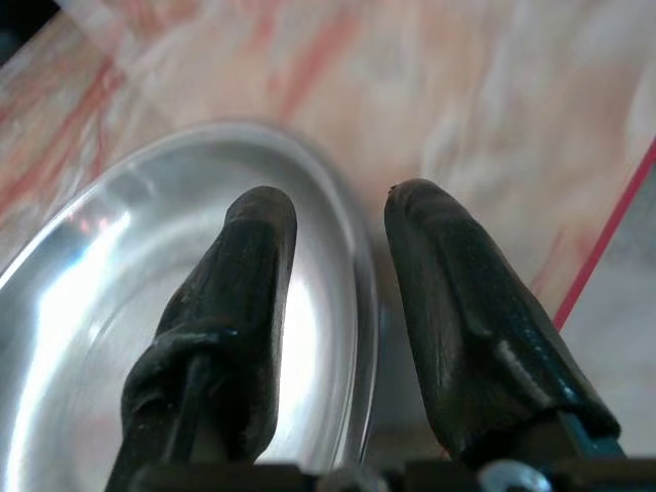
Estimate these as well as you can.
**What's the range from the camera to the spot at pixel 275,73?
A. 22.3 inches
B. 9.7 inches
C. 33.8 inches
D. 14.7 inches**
B.

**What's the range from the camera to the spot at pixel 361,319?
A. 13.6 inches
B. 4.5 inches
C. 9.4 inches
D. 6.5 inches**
B.

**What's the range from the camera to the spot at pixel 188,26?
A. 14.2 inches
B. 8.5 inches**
A.

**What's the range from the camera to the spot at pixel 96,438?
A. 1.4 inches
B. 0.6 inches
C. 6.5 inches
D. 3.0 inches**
C.

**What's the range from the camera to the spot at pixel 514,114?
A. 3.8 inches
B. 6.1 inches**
B.

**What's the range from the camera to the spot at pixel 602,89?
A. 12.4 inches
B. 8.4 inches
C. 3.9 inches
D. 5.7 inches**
D.

